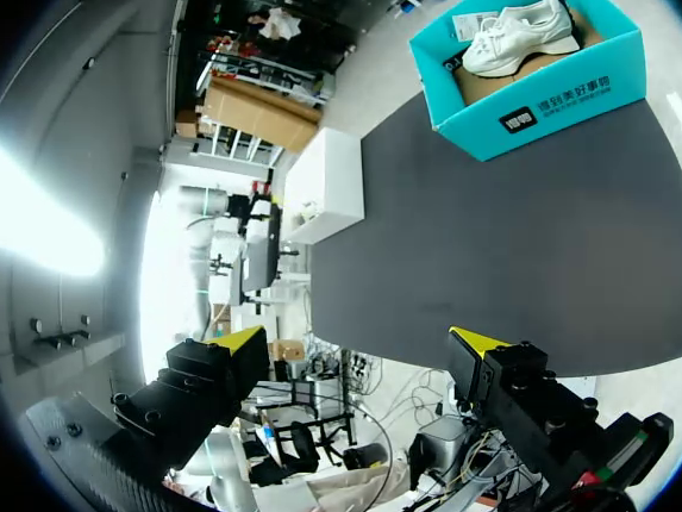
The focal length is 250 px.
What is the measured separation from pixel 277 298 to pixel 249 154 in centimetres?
308.3

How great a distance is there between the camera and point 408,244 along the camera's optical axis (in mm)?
592

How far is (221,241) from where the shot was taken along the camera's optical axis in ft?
12.872

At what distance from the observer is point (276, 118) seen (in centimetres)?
309.6

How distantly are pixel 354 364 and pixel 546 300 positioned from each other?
1910mm

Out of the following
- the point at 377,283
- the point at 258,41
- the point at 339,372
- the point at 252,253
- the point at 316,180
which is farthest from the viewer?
the point at 258,41

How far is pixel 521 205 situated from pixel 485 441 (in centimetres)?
111.1

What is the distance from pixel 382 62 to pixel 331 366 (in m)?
3.051

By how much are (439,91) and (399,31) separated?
98.15 inches

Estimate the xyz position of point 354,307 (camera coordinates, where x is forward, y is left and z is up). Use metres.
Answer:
(0.771, -0.039, -0.161)

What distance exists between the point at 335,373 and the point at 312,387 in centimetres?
25.2

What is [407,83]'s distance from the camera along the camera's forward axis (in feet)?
5.579

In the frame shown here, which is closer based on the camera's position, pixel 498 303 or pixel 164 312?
pixel 498 303

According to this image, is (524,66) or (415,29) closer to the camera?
(524,66)

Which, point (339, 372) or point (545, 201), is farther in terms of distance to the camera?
point (339, 372)

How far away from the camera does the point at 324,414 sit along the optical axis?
1867 millimetres

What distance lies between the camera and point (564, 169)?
270mm

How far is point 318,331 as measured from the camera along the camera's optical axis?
3.215 ft

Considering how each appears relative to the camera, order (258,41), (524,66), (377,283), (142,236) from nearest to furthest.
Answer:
(524,66) < (377,283) < (258,41) < (142,236)

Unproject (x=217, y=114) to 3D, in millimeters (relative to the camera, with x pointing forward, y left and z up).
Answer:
(3017, 1904, 2066)

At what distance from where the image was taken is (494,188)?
1.302ft

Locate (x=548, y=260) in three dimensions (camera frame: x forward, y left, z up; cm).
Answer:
(30.2, -32.9, -1.2)

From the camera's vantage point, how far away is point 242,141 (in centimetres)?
447.4
